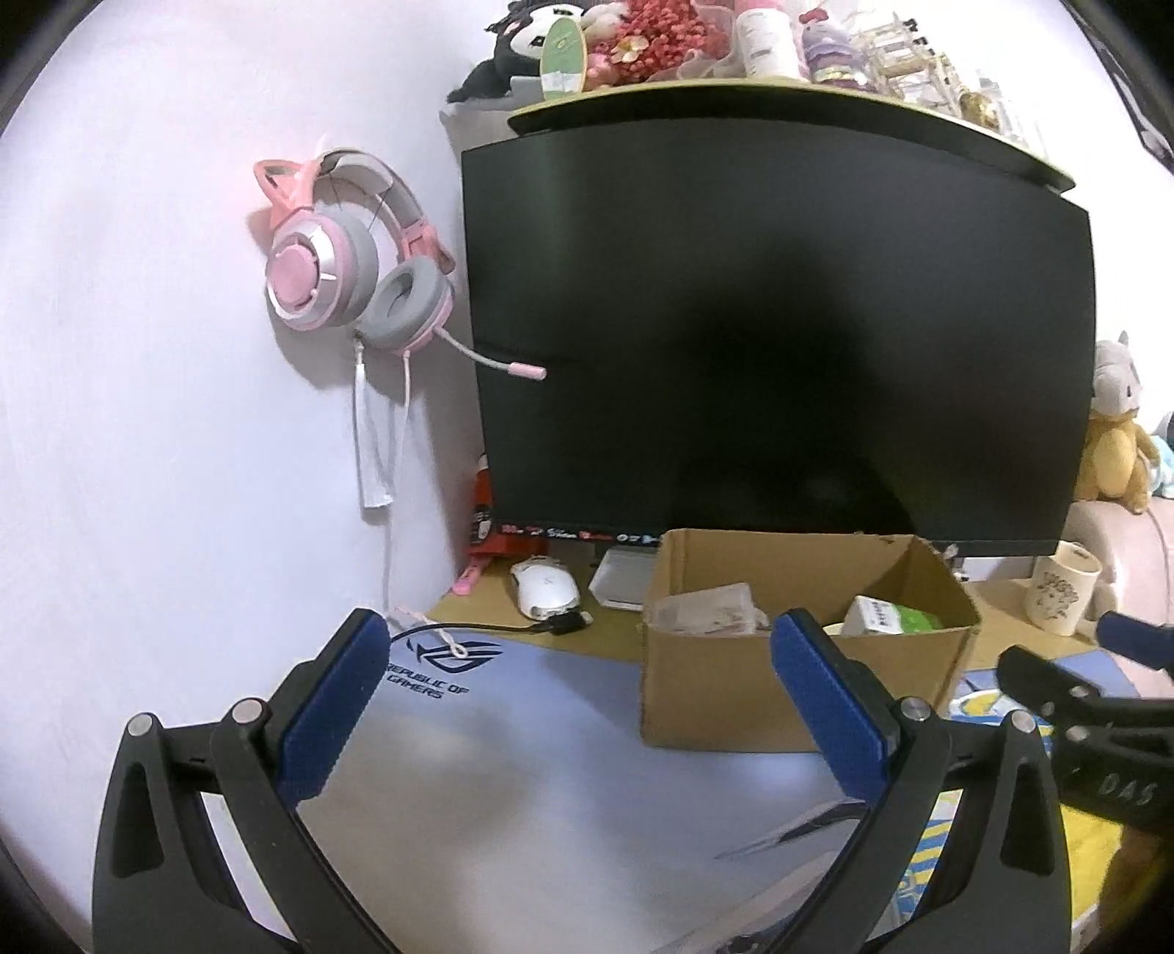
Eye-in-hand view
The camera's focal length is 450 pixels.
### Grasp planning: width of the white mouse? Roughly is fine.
about 62 millimeters

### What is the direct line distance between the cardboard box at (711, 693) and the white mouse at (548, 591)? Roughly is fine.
about 239 millimeters

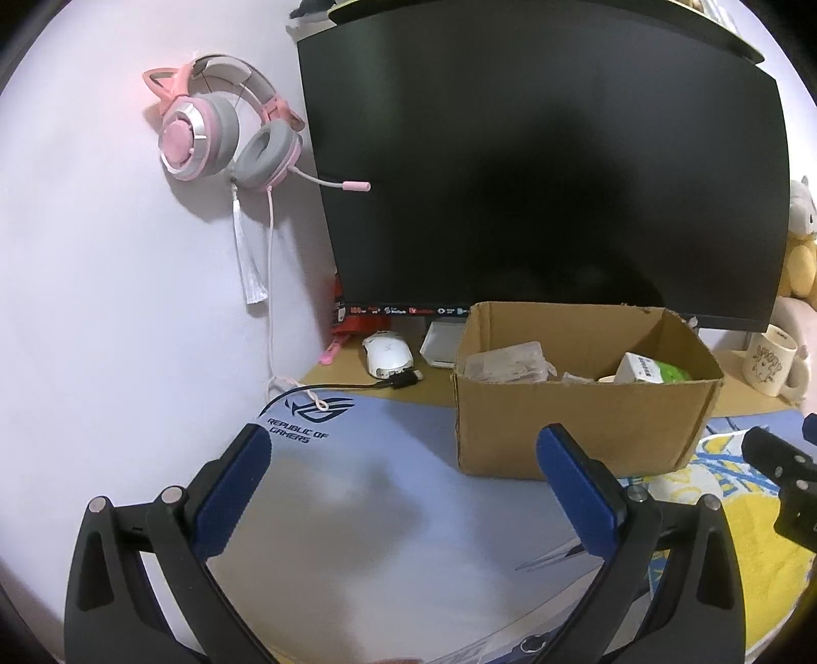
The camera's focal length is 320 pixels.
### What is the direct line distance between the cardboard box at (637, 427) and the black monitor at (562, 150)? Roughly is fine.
about 251 millimeters

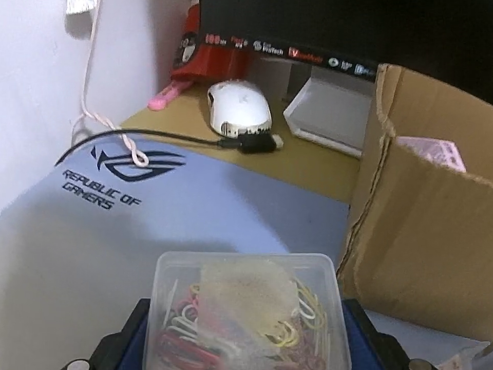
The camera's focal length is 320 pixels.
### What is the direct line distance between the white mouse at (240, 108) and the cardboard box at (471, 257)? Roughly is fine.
about 251 millimeters

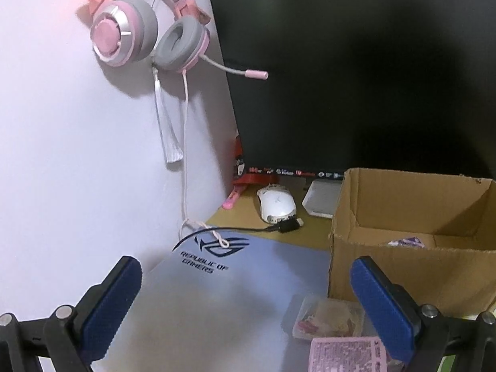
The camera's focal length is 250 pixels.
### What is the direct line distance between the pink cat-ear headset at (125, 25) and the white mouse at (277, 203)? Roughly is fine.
about 359 millimeters

